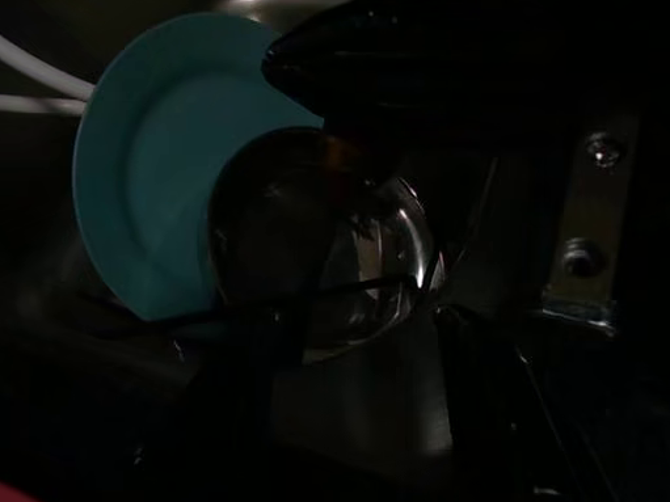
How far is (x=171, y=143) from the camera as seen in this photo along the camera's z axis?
1.013ft

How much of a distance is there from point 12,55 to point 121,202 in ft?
0.279

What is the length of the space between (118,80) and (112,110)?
0.052 ft

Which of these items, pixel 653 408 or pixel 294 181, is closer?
pixel 653 408

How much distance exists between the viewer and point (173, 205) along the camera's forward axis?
12.05 inches

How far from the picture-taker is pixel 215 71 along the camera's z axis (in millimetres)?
317

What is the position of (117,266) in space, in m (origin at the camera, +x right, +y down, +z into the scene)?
(-0.113, 0.008, 0.272)

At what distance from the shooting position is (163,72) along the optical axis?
0.294m

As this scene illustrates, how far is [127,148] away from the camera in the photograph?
0.289 m

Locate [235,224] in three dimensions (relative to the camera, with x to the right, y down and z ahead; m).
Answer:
(-0.056, -0.015, 0.300)

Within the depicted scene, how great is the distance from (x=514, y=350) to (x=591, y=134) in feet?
0.207

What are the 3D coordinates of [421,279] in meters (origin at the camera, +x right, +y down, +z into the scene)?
(0.050, 0.017, 0.309)

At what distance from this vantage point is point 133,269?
0.280m

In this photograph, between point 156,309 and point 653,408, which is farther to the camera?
point 156,309

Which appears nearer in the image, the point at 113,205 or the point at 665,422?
the point at 665,422

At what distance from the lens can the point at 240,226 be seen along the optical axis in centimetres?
30.0

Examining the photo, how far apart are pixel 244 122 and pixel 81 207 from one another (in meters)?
0.115

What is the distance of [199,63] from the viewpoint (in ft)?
1.010

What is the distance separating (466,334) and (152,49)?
252 mm

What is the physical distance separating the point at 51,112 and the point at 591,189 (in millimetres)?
287

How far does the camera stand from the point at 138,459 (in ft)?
0.221
